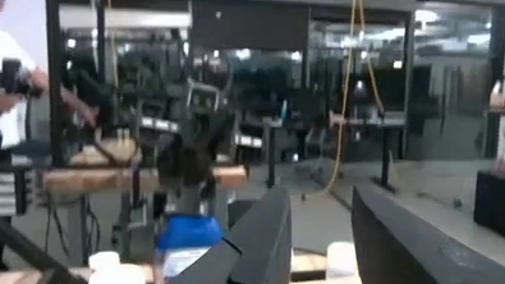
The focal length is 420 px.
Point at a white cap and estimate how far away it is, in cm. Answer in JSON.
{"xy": [341, 265], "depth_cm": 42.2}
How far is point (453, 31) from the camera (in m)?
5.099
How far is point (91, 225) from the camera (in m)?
1.655
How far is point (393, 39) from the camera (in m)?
4.990
